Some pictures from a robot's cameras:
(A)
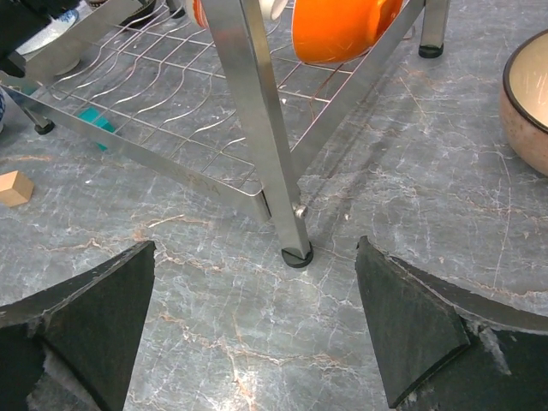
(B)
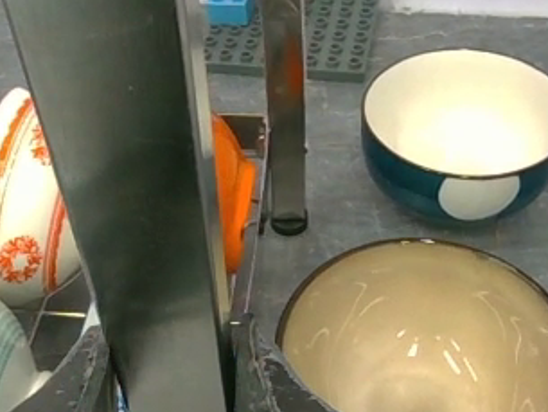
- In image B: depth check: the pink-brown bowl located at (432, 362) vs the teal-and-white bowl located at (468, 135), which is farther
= teal-and-white bowl
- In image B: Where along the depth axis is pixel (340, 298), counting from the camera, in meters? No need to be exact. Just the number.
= 0.38
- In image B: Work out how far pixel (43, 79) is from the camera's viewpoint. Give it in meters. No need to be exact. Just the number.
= 0.09
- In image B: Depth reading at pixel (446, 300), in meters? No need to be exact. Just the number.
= 0.38
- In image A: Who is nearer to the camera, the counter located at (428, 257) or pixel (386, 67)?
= counter located at (428, 257)
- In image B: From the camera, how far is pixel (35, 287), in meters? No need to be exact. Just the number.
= 0.35
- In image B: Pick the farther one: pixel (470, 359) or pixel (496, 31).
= pixel (496, 31)
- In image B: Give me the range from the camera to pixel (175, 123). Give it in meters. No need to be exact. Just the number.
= 0.10
